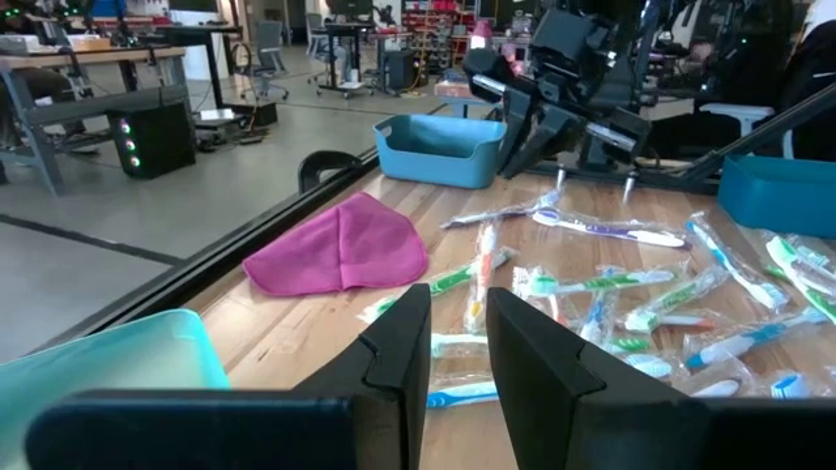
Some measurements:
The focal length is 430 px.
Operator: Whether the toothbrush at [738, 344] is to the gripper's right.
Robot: yep
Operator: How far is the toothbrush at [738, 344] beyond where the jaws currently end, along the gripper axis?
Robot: 19.4cm from the fingertips.
